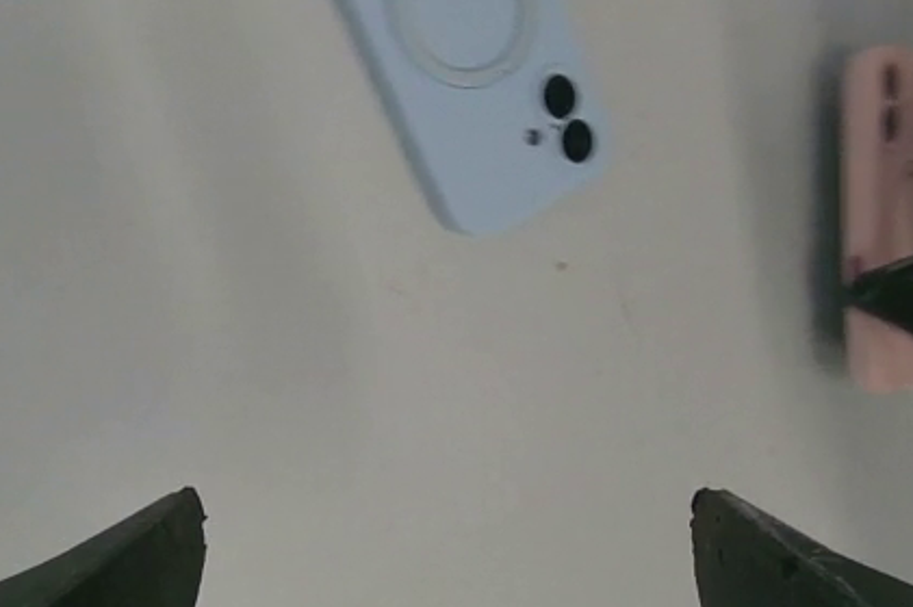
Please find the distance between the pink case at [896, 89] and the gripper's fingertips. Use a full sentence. From the fingertips, the distance to the pink case comes to 33 centimeters.
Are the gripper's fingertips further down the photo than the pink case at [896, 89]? Yes.
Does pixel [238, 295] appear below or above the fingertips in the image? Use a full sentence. Pixel [238, 295] appears above the fingertips in the image.
